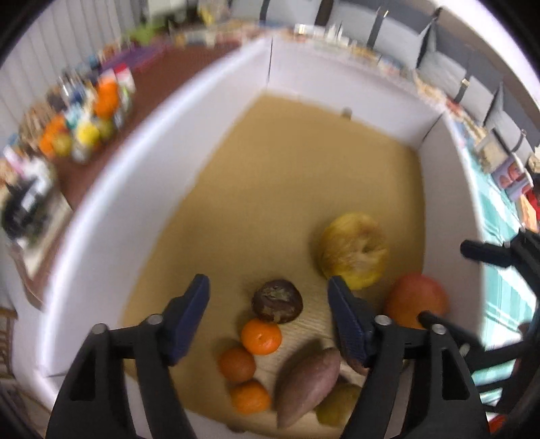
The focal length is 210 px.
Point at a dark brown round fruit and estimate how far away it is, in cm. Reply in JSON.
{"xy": [277, 301], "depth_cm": 14.9}
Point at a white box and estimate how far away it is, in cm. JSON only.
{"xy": [101, 209], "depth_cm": 10.4}
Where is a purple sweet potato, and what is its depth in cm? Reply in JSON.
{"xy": [308, 384], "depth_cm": 12.5}
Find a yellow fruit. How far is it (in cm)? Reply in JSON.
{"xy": [352, 254], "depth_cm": 15.2}
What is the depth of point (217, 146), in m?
0.242
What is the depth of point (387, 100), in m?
0.242
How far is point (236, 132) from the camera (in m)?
0.254
